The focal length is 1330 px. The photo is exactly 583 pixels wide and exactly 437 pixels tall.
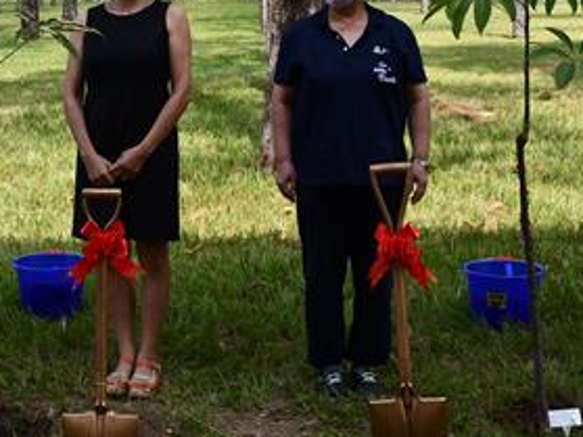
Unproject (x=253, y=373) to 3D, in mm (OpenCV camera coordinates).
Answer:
(-153, 626, 5407)

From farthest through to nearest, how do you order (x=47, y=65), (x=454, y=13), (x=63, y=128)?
1. (x=47, y=65)
2. (x=63, y=128)
3. (x=454, y=13)

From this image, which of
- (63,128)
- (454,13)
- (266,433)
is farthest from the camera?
(63,128)

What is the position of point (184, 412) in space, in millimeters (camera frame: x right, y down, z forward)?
(-396, 720, 4943)

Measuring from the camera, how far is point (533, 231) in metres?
7.94

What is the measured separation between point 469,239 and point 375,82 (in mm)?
3028

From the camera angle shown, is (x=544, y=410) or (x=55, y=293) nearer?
(x=544, y=410)

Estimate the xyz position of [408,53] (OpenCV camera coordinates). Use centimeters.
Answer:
(43, -60, 484)

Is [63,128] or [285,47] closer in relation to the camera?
[285,47]

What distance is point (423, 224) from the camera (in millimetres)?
8151

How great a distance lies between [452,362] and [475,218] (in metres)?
2.90

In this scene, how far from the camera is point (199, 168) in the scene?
1021cm

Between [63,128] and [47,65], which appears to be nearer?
[63,128]

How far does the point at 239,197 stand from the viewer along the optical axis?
9.06 m

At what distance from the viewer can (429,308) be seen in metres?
6.25

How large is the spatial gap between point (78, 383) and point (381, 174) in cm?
158

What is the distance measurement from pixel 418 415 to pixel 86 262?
1183 millimetres

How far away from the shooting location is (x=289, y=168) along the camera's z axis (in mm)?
4986

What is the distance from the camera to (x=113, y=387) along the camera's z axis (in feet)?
16.9

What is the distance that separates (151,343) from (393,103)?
53.4 inches

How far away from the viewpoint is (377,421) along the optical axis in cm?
433

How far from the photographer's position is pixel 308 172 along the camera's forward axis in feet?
16.0

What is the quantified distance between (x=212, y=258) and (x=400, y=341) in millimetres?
3062
